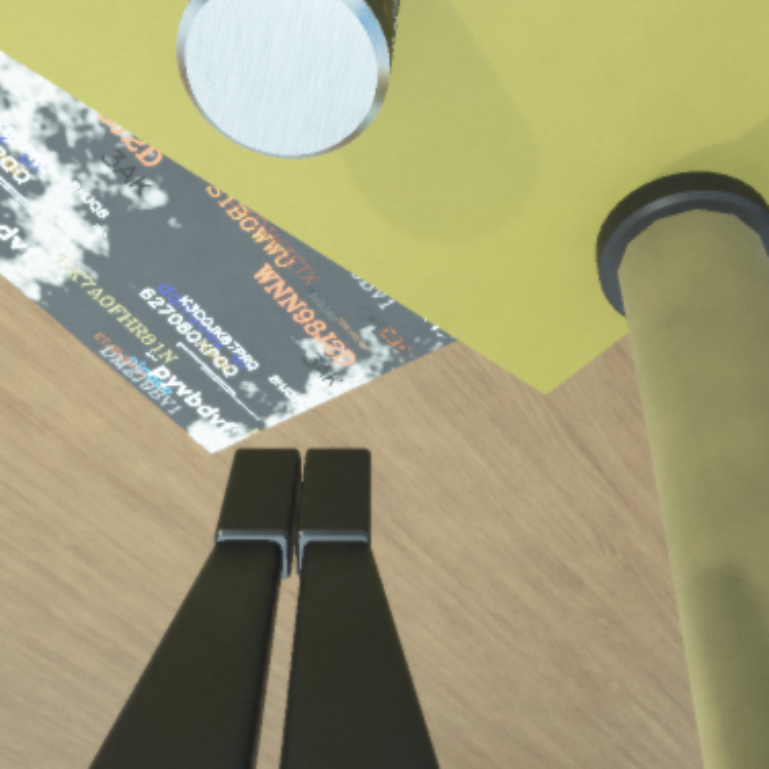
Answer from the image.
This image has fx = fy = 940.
L/R of the can at [296, 17] w.r.t. gripper	Left.
in-hand camera vertical offset from the tool axis to the can at [296, 17]	Up: 0.04 m.
the can at [296, 17] depth value	0.31 m.
left or right from the fingertips to the spot at [390, 150]	Right.
lateral correction for the spot at [382, 347]	Right.
